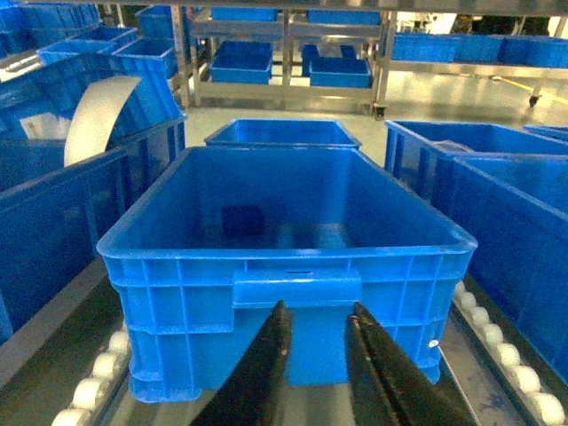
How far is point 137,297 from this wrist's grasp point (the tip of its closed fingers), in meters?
0.23

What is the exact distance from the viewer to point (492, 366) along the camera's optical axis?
435 mm

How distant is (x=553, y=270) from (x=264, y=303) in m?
0.35

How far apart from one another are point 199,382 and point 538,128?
1.16 metres

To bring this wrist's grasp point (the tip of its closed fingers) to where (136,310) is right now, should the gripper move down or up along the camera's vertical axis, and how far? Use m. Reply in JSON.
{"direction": "down", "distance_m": 0.051}

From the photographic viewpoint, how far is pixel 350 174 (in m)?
0.68

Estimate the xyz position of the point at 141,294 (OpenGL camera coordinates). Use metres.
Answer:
(-0.120, -0.058, -0.286)

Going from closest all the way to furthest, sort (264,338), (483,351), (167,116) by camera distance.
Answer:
(264,338) < (483,351) < (167,116)

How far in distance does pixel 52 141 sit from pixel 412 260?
67.7cm

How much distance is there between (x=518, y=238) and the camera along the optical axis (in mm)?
468

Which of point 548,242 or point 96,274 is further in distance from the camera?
point 96,274

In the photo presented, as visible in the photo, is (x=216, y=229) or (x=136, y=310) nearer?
(x=136, y=310)

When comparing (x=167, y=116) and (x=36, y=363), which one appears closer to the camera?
(x=36, y=363)

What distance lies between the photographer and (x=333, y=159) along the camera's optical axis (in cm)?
69.0

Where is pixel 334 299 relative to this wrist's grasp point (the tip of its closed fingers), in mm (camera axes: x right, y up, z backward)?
(25, -39, -183)

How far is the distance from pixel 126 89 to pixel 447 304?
1.933ft

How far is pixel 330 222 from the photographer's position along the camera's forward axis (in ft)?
2.44

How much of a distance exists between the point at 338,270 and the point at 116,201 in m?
0.51

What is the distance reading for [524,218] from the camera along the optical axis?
45.5 centimetres

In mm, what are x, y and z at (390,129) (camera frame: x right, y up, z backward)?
(283, 269, -1033)

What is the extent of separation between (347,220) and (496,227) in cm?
26.2

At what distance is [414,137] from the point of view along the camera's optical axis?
841 millimetres

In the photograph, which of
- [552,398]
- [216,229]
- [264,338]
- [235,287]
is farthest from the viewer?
[216,229]

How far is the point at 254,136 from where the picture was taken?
1.07 meters

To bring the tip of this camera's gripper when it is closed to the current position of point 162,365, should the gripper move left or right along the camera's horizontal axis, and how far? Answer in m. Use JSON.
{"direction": "left", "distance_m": 0.123}

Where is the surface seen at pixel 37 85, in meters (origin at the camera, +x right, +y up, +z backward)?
(-0.464, 0.250, -0.651)

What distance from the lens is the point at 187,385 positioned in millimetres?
333
